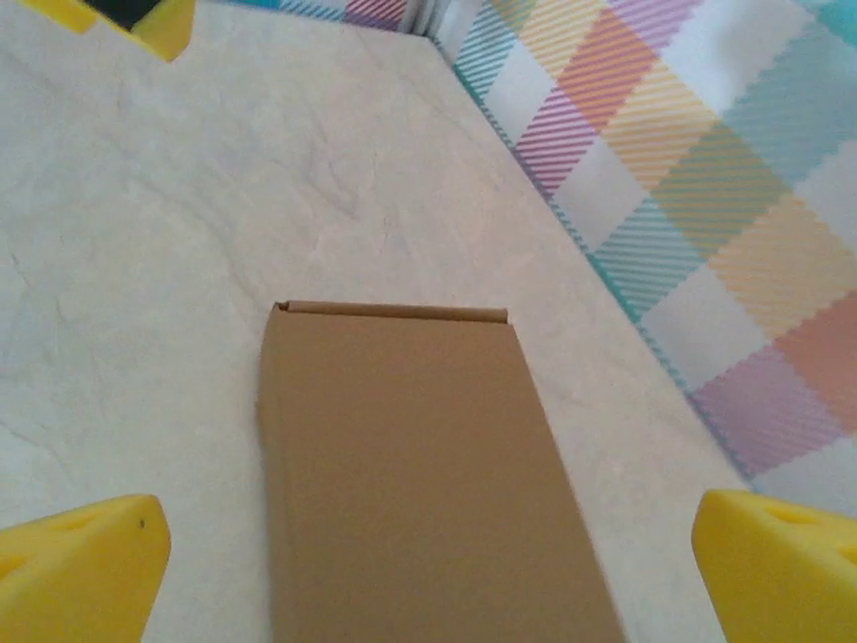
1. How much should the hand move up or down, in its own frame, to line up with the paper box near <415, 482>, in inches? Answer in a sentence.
You'd move 4.6 in down.
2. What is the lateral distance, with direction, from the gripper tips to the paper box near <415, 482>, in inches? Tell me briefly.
Estimate: 0.2 in to the left.
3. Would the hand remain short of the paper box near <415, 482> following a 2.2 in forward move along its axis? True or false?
True
